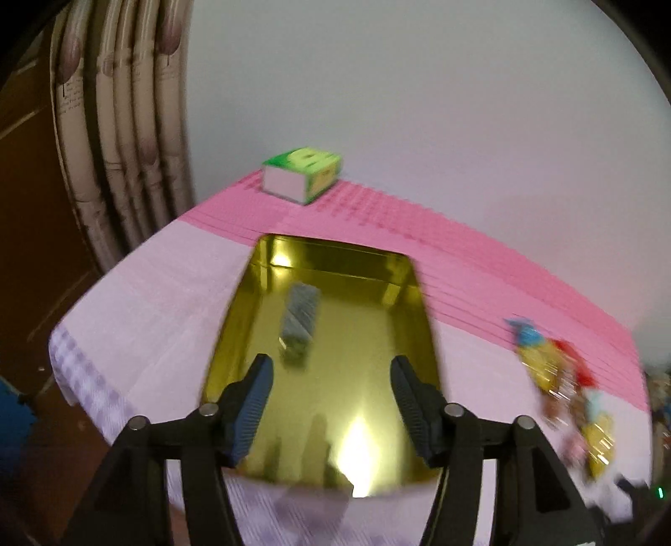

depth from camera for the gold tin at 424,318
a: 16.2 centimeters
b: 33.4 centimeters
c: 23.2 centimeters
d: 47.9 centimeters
c
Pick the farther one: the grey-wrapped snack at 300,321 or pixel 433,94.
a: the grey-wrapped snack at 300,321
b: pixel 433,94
b
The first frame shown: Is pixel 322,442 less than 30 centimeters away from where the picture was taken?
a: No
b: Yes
b
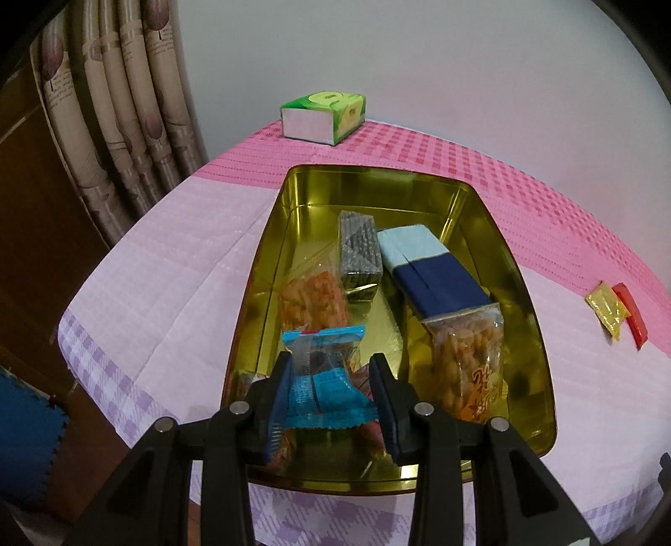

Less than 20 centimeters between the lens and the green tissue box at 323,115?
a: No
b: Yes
a
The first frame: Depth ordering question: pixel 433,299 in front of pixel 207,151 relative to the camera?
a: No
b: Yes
b
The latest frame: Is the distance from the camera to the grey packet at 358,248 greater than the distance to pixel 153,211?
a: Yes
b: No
b
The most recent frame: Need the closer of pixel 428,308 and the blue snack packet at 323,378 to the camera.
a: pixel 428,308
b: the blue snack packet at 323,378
b
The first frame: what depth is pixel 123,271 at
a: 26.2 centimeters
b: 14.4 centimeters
a
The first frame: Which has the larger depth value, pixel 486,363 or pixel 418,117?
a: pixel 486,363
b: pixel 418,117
b
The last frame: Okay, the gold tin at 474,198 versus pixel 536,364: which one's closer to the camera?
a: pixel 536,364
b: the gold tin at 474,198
a
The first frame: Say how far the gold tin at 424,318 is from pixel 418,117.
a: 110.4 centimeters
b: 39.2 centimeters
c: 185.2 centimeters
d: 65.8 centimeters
b
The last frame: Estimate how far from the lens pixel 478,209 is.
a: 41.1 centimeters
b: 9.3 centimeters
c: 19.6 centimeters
c
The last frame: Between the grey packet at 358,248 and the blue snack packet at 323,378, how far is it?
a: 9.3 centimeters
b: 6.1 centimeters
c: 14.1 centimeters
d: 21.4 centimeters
a
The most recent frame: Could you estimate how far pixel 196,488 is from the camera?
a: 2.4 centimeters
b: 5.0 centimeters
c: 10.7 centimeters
c
